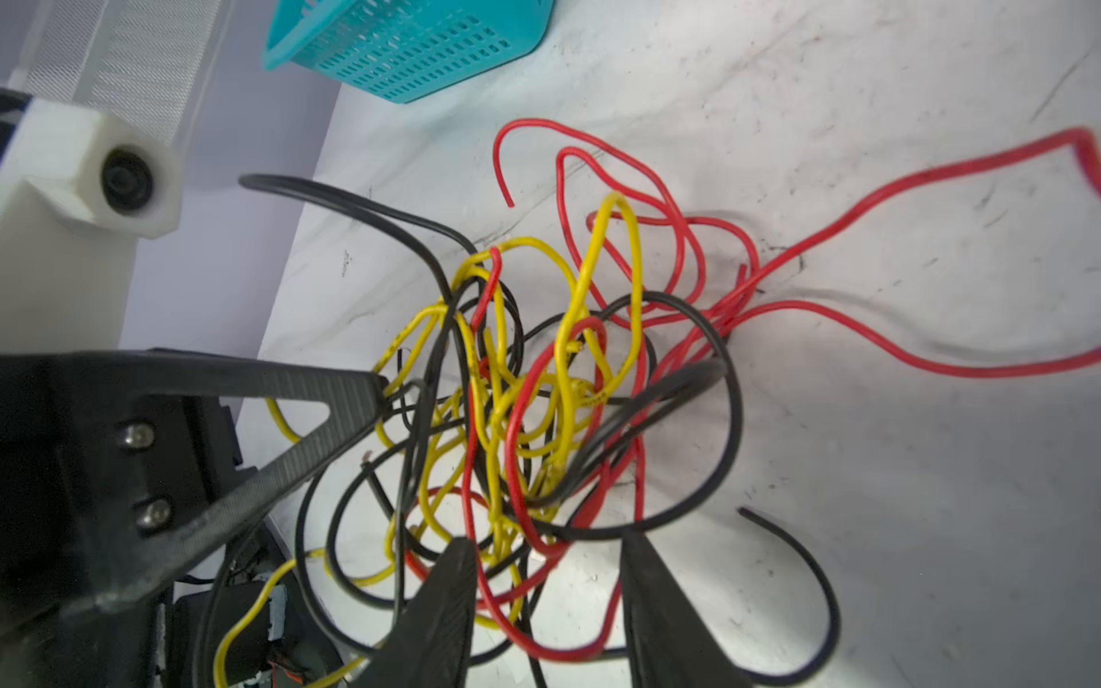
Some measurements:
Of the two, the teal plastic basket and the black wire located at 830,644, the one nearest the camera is the black wire.
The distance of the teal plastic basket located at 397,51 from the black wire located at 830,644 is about 0.373m.
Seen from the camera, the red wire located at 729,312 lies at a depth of 0.149m.
